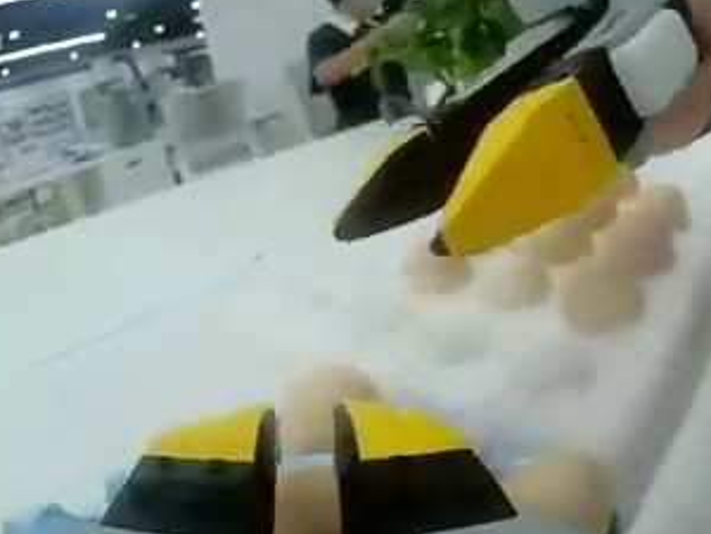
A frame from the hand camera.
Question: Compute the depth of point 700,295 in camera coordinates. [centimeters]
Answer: 21.4 cm.

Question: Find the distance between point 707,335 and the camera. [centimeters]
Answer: 21.3 cm.

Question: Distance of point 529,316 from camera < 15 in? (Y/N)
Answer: Y.

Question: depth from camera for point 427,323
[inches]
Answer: 9.8 in.

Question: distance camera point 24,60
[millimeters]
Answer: 4495 mm.

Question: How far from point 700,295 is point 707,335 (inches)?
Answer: 0.9 in.

